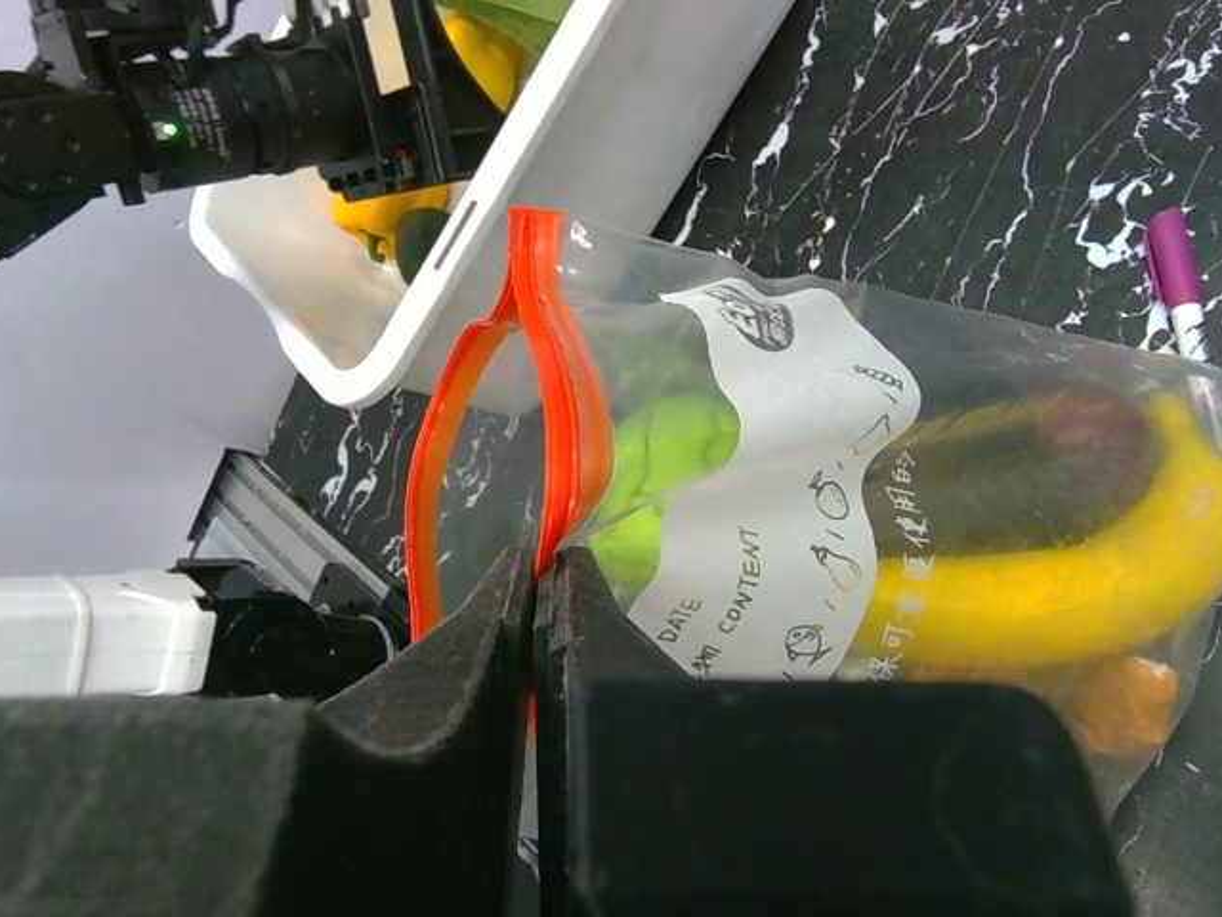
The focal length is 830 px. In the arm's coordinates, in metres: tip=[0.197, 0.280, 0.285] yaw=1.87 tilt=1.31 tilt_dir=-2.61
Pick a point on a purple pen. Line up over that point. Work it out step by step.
Purple pen: at (1173, 279)
Where the gripper would land: (965, 673)
Error right in the picture ≈ 0.105 m
Error up in the picture ≈ 0.142 m
Picture right, in the arm's axes = (cos(yaw), sin(yaw)) = (cos(1.87), sin(1.87)) = (-0.295, 0.956)
Picture up, in the arm's axes = (-sin(yaw), cos(yaw)) = (-0.956, -0.295)
Move = error right × picture right + error up × picture up = 0.105 × (-0.295, 0.956) + 0.142 × (-0.956, -0.295) = (-0.167, 0.058) m
Goal = tip + move = (0.197, 0.280) + (-0.167, 0.058) = (0.030, 0.338) m
Distance to move = √((-0.167)² + 0.058²) = 0.177 m
Lined up already (within 0.02 m)? 0.177 ≥ 0.02, so no
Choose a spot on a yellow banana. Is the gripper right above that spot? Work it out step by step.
Yellow banana: at (1072, 562)
Where the gripper would land: (965, 673)
Error right in the picture ≈ 0.064 m
Error up in the picture ≈ 0.016 m
Picture right, in the arm's axes = (cos(yaw), sin(yaw)) = (cos(1.87), sin(1.87)) = (-0.295, 0.956)
Picture up, in the arm's axes = (-sin(yaw), cos(yaw)) = (-0.956, -0.295)
Move = error right × picture right + error up × picture up = 0.064 × (-0.295, 0.956) + 0.016 × (-0.956, -0.295) = (-0.034, 0.056) m
Goal = tip + move = (0.197, 0.280) + (-0.034, 0.056) = (0.163, 0.336) m
Distance to move = √((-0.034)² + 0.056²) = 0.066 m
Lined up (within 0.02 m)? 0.066 ≥ 0.02, so no
